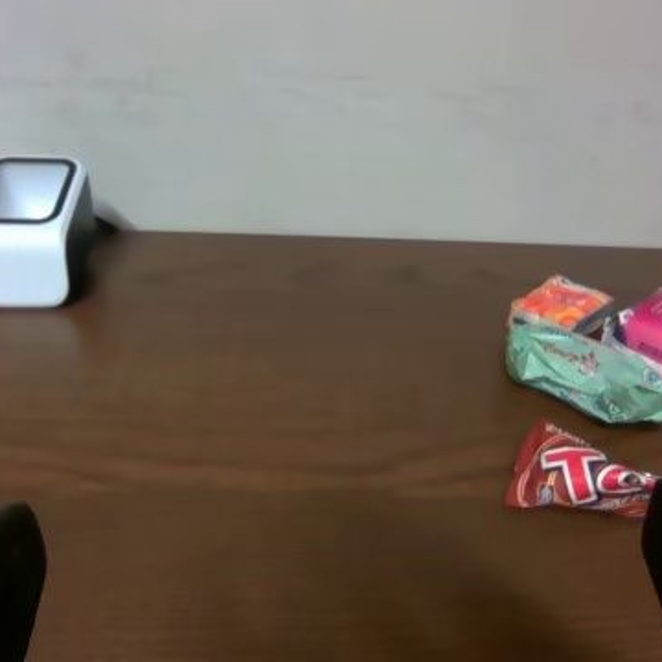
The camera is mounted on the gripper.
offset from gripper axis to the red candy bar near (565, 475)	Right: 4.8 inches, then down: 4.9 inches.
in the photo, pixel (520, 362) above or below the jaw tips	Above.
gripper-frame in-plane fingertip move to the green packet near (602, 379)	Right: 6.7 inches, then down: 4.5 inches.
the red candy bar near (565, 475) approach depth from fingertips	7.0 inches.
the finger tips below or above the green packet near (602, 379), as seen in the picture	Below.
